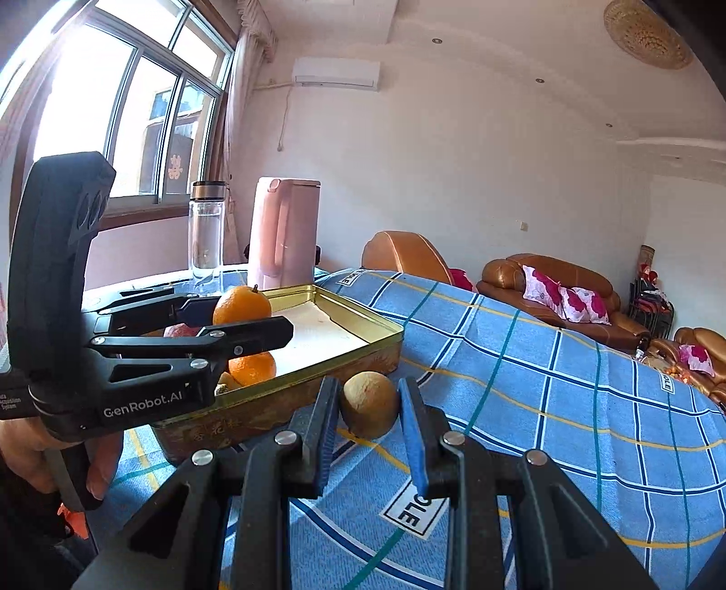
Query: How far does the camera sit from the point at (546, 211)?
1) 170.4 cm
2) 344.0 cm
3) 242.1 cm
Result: 3
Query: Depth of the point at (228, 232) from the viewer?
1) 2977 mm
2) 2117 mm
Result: 2
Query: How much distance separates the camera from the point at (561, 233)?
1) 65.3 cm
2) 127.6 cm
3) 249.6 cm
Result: 3
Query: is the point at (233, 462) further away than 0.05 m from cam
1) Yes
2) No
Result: 1
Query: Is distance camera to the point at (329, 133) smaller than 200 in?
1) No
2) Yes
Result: 2
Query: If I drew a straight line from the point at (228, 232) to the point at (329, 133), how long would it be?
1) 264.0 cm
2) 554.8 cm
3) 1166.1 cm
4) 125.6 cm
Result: 4
